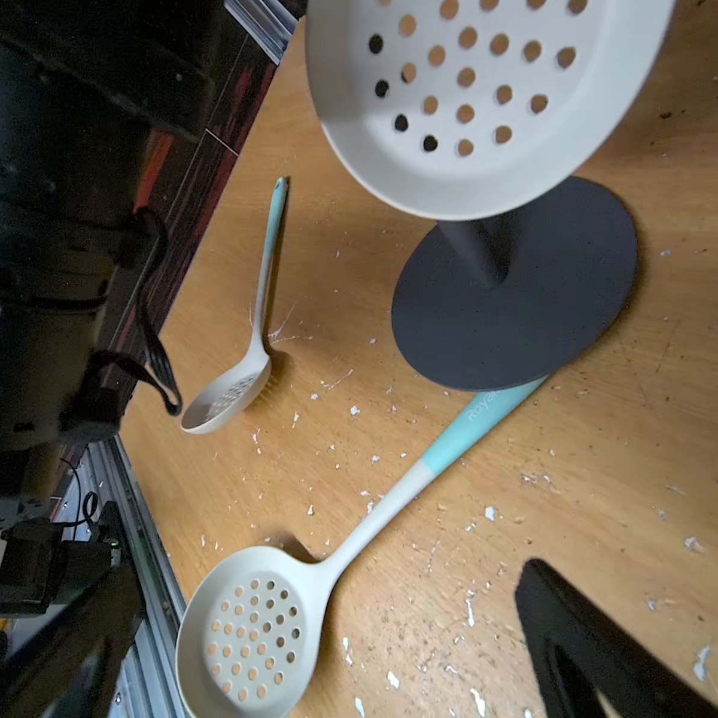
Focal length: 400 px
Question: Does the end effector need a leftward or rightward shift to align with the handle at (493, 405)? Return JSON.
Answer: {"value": "right"}

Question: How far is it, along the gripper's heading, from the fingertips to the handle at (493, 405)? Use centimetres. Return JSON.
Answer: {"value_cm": 12.7}

